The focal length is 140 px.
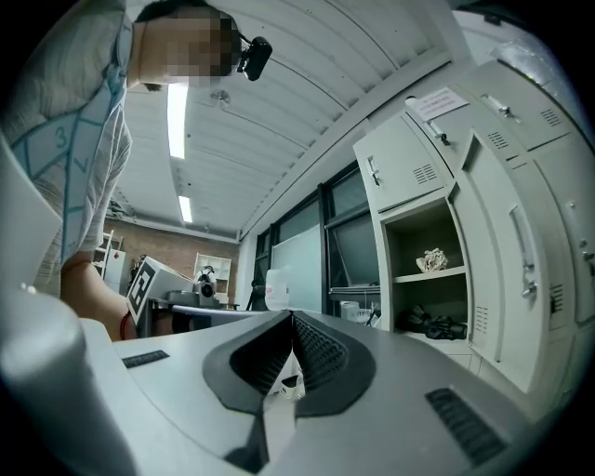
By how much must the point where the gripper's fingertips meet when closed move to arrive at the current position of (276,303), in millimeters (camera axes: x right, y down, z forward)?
(-207, 622, 1298)

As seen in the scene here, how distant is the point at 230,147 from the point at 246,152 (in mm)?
258

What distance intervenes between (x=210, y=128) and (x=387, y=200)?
2.177 m

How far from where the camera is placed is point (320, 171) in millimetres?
1886

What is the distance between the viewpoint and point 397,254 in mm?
529

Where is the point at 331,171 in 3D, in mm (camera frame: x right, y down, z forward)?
(496, -979, 1871)

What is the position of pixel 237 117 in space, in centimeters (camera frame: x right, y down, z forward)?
(-71.7, -147.9, 131.0)

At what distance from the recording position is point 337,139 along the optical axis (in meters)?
1.428

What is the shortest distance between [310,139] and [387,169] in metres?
1.619

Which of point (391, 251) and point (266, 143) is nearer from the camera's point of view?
point (391, 251)

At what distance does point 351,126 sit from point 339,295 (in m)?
1.885

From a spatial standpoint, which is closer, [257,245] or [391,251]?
[391,251]

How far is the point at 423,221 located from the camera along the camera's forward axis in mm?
463

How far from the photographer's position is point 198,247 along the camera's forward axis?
383.4 centimetres

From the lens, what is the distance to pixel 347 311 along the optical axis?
1.467 m

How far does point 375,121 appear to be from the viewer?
1062mm

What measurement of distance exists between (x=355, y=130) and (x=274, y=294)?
1.999m

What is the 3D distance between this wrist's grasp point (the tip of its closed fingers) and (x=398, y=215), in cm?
50.5

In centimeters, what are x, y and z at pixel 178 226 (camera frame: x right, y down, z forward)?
(-354.6, -39.9, 346.4)

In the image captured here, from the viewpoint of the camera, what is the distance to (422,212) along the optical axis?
15.57 inches

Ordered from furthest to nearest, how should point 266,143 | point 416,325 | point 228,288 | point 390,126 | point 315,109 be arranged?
point 228,288
point 266,143
point 315,109
point 390,126
point 416,325

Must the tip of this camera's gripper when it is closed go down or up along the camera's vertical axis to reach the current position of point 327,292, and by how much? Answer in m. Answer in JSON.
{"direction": "down", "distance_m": 0.568}

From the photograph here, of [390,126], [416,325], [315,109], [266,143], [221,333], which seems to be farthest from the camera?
[266,143]

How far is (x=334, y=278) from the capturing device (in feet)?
5.390

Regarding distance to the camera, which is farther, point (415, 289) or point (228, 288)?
point (228, 288)

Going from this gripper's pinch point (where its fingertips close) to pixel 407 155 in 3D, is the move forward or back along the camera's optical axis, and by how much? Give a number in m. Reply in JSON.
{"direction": "forward", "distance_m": 0.291}

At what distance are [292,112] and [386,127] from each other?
1362 millimetres
